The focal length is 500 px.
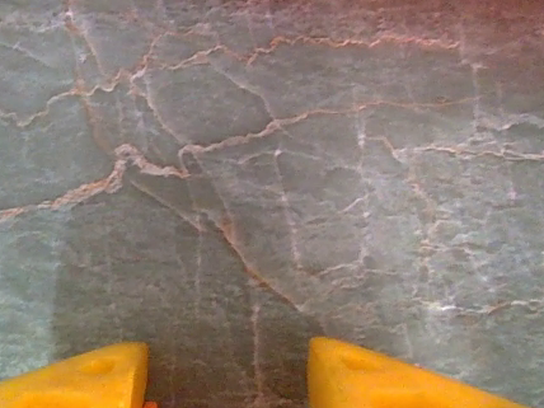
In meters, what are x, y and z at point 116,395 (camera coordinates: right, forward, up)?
(-0.022, 0.069, -0.027)

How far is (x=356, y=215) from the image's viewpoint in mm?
98

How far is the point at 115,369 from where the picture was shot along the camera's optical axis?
0.257 ft

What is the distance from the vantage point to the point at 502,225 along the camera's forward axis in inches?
3.99

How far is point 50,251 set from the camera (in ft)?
0.302

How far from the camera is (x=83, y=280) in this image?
93mm

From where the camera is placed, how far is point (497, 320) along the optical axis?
102 mm

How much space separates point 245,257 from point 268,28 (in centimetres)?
4.5

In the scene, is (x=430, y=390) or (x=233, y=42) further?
(x=233, y=42)

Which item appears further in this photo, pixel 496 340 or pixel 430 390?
pixel 496 340

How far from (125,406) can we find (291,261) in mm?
41

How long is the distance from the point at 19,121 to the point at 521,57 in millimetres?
99

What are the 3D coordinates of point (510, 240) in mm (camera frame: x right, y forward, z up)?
(46, 102, -7)

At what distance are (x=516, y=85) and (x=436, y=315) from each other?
48 millimetres

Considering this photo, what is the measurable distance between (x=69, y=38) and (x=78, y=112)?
0.014 meters

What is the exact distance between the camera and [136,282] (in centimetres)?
9.4

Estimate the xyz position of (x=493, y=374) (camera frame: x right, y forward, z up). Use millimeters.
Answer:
(43, 102, -33)

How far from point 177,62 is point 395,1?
0.045 meters

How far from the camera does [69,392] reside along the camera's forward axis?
0.070 meters

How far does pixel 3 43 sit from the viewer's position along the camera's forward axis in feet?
0.294
